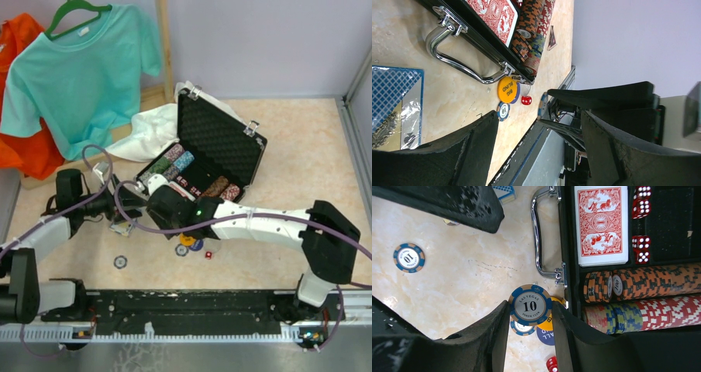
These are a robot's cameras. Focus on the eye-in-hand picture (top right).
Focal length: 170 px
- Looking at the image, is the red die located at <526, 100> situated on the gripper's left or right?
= left
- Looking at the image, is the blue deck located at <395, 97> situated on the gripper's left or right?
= left
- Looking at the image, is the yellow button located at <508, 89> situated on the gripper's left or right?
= left
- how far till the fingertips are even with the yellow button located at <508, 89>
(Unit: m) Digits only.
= 0.115
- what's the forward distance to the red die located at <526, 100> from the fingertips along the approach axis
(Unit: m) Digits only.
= 0.143
